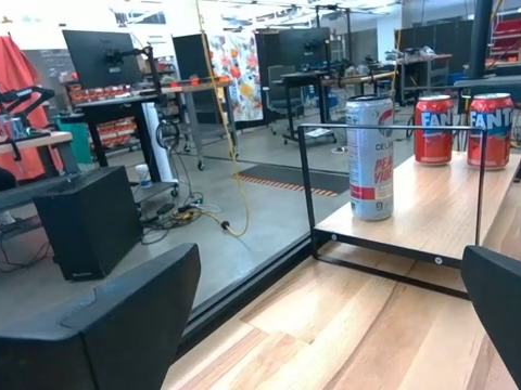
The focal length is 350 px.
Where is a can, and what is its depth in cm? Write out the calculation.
Position in the image: (433, 107)
Edge pixels: (434, 95), (434, 164)
Span in pixels = 164 − 95 = 69 px
True span ≈ 12.1 cm
Distance from the camera = focal length × true span ÷ span in pixels = 350 × 12.1 ÷ 69 = 61.4 cm
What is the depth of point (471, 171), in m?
0.59
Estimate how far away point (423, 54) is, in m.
4.08
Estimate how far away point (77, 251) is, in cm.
191.9
